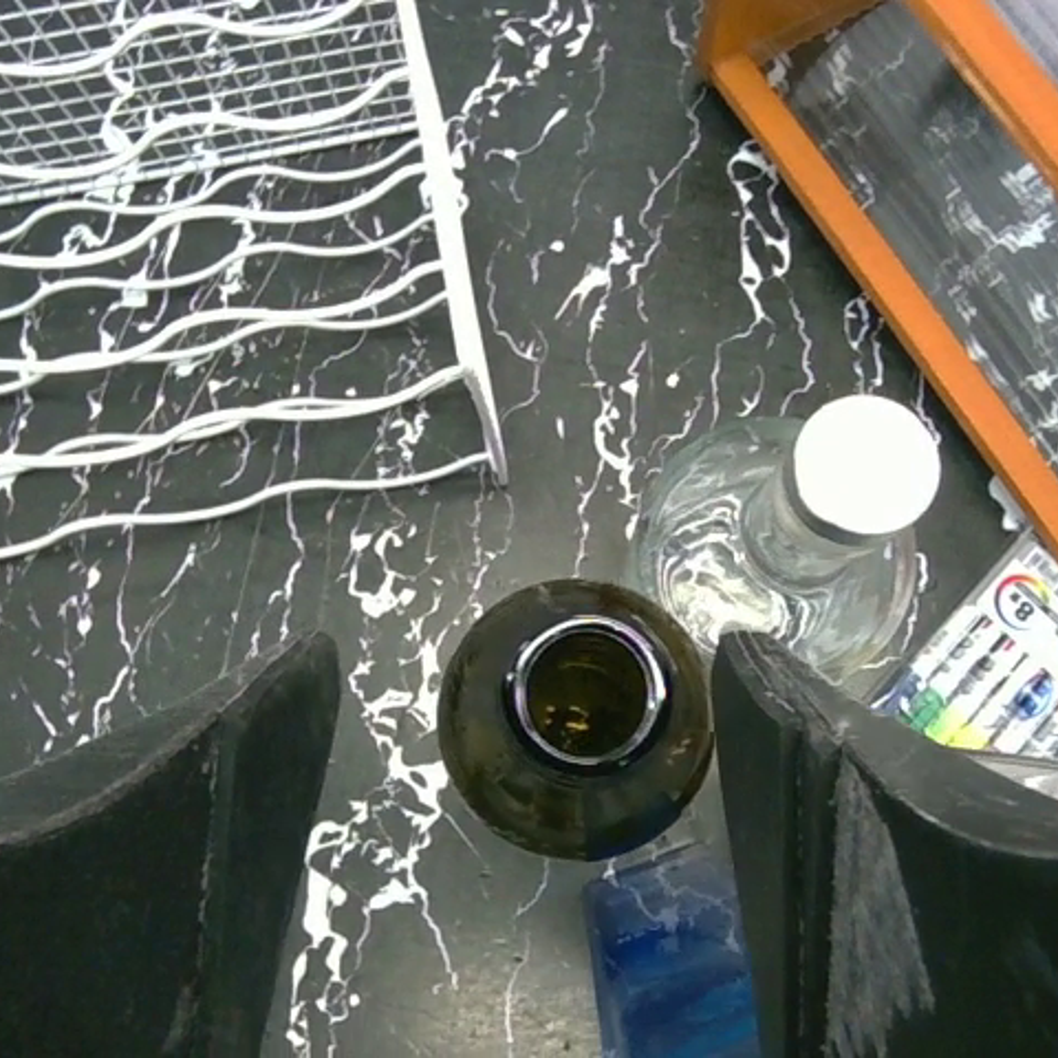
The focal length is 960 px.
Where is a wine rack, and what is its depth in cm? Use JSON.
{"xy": [157, 120], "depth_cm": 49.3}
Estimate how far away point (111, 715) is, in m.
0.428
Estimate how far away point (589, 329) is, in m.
0.471
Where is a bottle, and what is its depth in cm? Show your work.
Pixel: (571, 688)
Edges: (557, 583), (592, 860)
Span in pixels = √((592 − 557)² + (860 − 583)²) = 279 px
True span ≈ 7.0 cm
Distance from the camera = focal length × true span ÷ span in pixels = 960 × 7.0 ÷ 279 = 24.1 cm
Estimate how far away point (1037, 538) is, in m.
0.439
